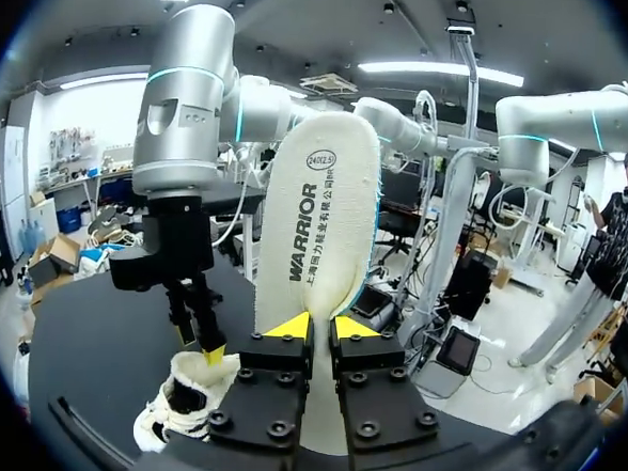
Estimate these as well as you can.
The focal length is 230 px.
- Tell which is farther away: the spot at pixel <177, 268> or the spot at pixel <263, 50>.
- the spot at pixel <263, 50>
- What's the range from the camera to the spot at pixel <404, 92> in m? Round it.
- about 4.11 m
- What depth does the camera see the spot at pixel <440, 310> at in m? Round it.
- about 1.10 m
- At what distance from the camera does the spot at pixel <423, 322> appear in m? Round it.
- about 1.01 m
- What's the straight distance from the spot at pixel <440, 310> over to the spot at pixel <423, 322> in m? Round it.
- about 0.19 m
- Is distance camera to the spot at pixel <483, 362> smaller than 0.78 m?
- no
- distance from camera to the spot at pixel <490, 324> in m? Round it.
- about 1.42 m
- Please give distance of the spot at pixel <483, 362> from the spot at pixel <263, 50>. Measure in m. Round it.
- about 6.08 m
